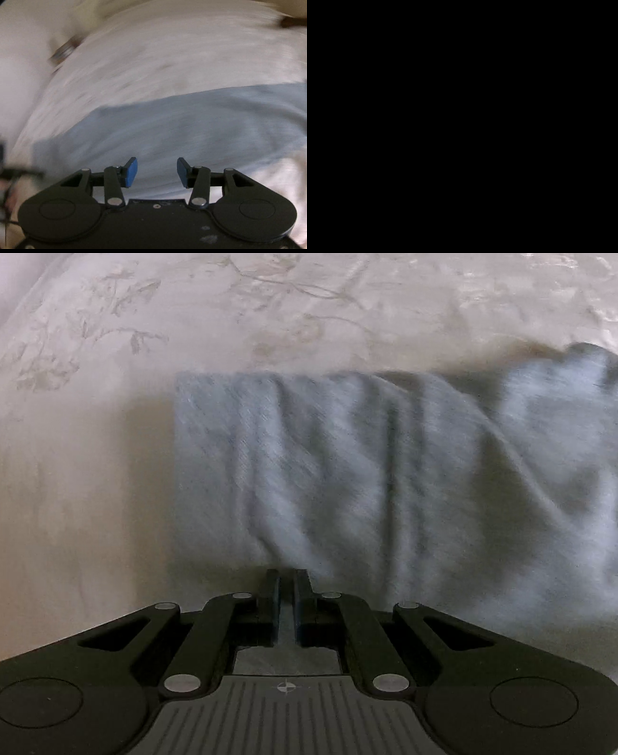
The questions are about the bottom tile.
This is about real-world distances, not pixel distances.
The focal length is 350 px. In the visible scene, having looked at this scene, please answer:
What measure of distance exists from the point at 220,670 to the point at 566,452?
0.194 metres

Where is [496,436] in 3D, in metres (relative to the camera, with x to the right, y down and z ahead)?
(0.092, -0.032, 0.151)

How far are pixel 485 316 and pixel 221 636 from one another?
0.877ft

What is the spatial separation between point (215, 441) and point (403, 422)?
89 millimetres

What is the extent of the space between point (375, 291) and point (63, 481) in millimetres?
275

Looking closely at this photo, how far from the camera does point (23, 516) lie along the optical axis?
195mm

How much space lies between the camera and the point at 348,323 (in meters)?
0.222

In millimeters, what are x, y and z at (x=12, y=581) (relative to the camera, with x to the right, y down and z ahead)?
(-215, 58, 182)

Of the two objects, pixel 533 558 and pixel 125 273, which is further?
pixel 125 273

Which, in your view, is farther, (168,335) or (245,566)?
(168,335)

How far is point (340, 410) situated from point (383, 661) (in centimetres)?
12.1

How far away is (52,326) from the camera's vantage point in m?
0.261

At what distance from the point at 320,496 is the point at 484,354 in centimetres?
15.6

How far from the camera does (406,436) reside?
152 mm

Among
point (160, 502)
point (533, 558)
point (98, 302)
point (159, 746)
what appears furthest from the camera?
point (98, 302)

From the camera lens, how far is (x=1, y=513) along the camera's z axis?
197 mm

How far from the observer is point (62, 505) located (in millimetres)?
197

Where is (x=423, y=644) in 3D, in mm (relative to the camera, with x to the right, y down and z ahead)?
(27, 32, 73)

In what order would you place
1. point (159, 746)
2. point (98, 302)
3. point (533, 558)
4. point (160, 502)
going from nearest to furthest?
point (159, 746), point (533, 558), point (160, 502), point (98, 302)

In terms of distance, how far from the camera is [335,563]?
0.480 feet

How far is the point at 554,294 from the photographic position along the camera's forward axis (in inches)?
8.47

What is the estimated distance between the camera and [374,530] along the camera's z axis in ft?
0.485

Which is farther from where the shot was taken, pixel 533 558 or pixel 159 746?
pixel 533 558
